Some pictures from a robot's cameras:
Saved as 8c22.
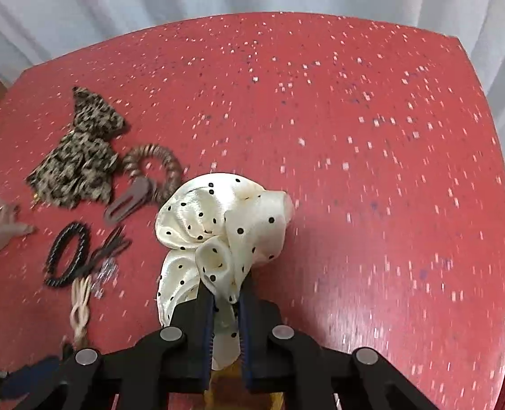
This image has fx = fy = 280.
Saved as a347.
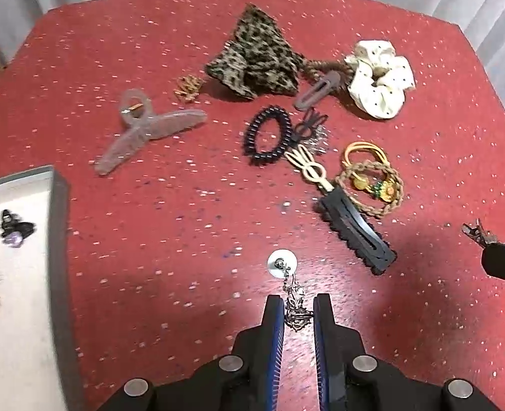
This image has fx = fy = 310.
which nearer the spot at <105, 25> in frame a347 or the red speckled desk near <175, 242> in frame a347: The red speckled desk near <175, 242> in frame a347
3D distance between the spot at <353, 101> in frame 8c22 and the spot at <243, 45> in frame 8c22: 5.3 in
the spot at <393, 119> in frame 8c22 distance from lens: 8.0 in
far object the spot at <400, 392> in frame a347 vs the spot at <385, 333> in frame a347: The spot at <385, 333> in frame a347
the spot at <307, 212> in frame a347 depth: 10.0 in
